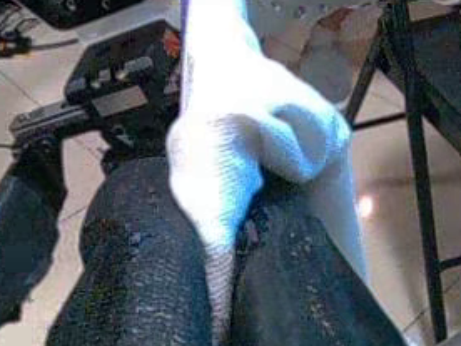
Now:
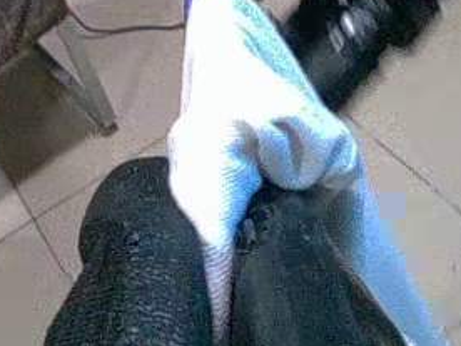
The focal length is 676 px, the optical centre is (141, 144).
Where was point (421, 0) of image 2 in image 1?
moved
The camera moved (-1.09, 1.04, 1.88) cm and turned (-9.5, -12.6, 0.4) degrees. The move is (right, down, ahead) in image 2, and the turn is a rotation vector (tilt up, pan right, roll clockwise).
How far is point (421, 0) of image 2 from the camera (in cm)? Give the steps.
Match in image 1: it moved, so can't triangulate
Depth ~ 29.0 cm
